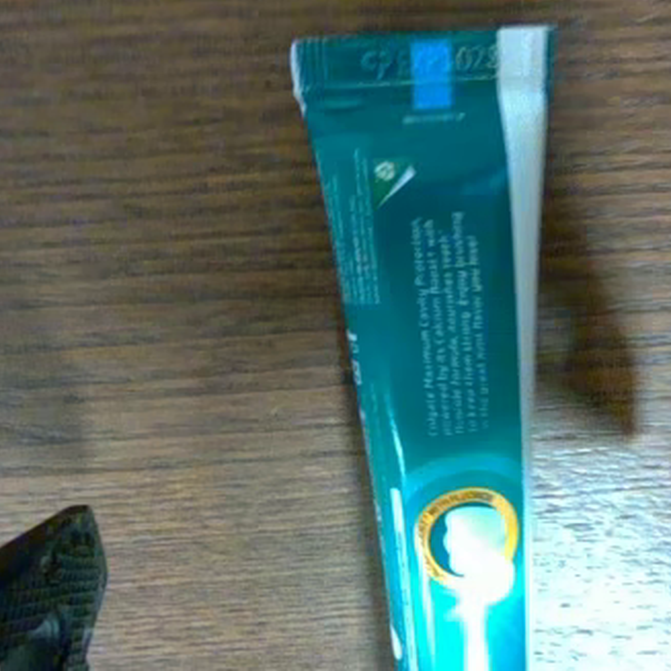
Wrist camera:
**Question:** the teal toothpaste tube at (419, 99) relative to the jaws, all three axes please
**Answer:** Right 0.4 cm / up 5.9 cm / forward 1.3 cm

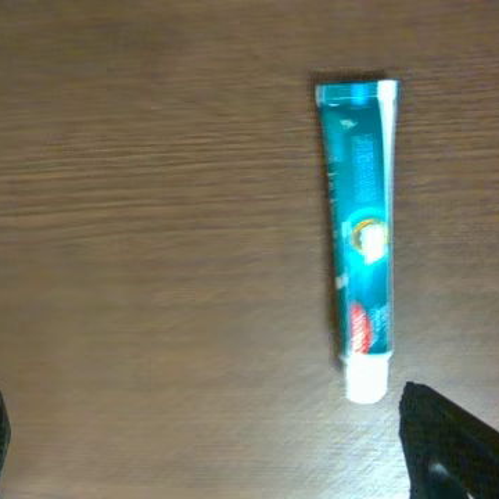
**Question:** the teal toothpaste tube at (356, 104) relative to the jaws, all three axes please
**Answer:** Right 7.3 cm / up 4.6 cm / forward 13.9 cm

